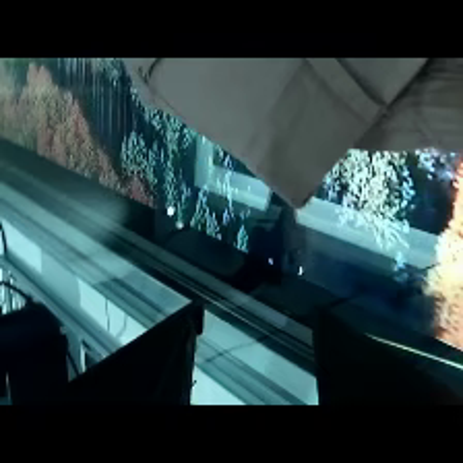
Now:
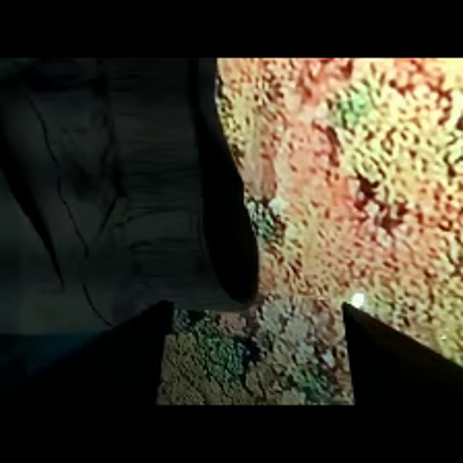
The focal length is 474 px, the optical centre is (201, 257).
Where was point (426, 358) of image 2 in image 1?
on the gripper
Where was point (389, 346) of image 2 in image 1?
on the gripper
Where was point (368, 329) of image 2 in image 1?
on the gripper
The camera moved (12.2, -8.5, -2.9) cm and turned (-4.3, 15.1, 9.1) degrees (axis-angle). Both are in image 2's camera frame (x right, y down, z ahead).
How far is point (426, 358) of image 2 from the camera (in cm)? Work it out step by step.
In image 1: it moves with the camera, so can't triangulate
Estimated depth ~ 11.9 cm
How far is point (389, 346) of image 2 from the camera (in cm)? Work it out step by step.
In image 1: it moves with the camera, so can't triangulate
Estimated depth ~ 12.7 cm
